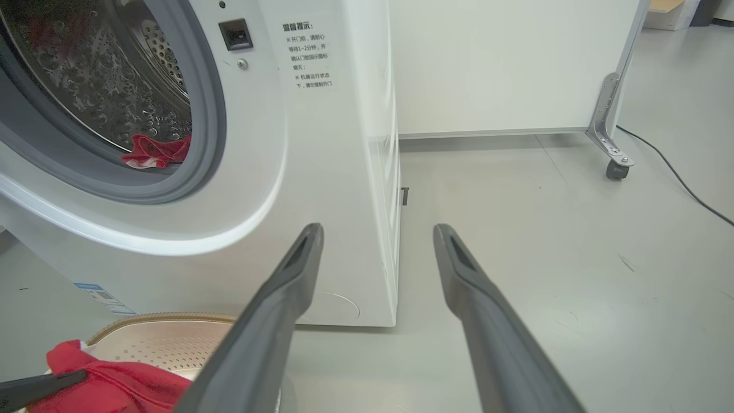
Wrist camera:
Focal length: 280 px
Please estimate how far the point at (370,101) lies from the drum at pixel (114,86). Approximately 0.536 m.
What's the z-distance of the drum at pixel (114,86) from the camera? Approximately 0.493 m.
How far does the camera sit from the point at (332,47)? Approximately 0.197 m.
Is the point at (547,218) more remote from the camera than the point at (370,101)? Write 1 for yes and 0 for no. 1
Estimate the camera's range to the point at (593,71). Approximately 0.697 m.
